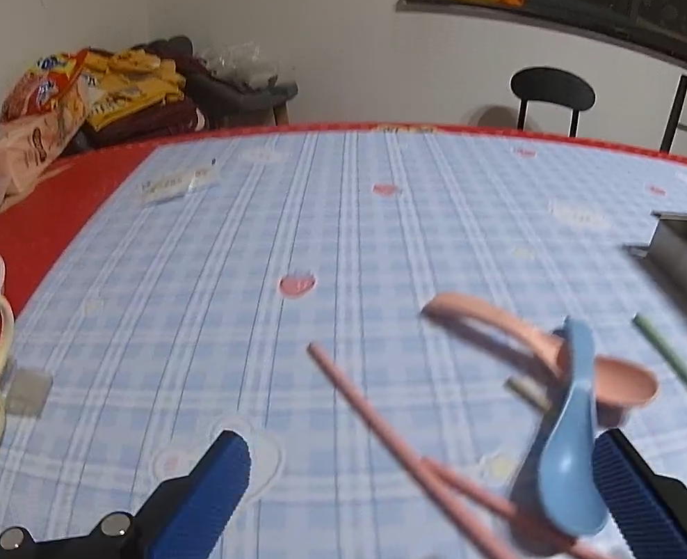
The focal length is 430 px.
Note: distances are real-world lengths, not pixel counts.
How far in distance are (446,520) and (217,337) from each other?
0.551 feet

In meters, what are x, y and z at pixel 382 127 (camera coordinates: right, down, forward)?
(0.048, -0.212, 0.569)

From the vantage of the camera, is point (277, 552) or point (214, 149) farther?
point (214, 149)

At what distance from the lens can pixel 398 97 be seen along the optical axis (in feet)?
4.026

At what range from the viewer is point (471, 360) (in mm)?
232

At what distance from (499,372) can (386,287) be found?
98mm

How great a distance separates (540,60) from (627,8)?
18.88 inches

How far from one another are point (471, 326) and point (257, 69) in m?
0.941

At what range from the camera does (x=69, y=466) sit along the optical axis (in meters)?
0.181

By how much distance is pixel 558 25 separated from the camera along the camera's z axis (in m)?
1.053

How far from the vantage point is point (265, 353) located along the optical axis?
244mm

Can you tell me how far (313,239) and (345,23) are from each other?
3.421 feet

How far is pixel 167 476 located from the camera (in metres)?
0.181

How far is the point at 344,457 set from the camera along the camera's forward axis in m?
0.188

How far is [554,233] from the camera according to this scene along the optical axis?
0.341 m

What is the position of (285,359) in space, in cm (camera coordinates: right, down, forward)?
(-3.4, 4.4, 23.9)

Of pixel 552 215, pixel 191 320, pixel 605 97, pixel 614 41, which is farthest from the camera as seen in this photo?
pixel 605 97

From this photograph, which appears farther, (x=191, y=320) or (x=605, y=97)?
(x=605, y=97)

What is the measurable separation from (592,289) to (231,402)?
25.8 cm

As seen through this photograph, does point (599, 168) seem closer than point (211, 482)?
No

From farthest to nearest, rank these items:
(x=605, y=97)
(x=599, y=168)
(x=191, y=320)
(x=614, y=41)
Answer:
(x=605, y=97) → (x=614, y=41) → (x=599, y=168) → (x=191, y=320)

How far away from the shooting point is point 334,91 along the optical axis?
121.3cm

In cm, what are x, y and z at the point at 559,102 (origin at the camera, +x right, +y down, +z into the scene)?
(58.4, -51.9, 103.1)
